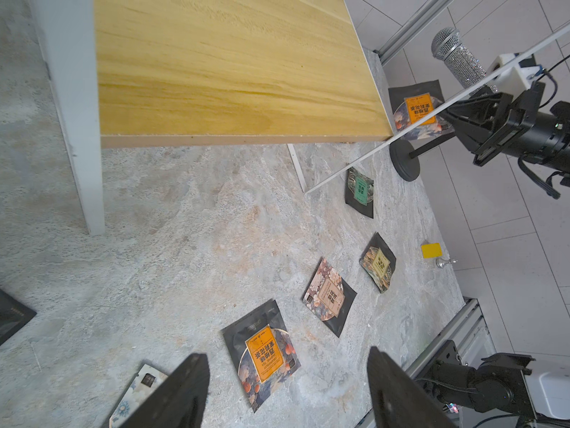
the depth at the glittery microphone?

18.8 in or so.

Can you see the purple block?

no

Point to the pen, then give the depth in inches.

I can't spot any pen.

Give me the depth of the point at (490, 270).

It's roughly 24.2 in from the lens.

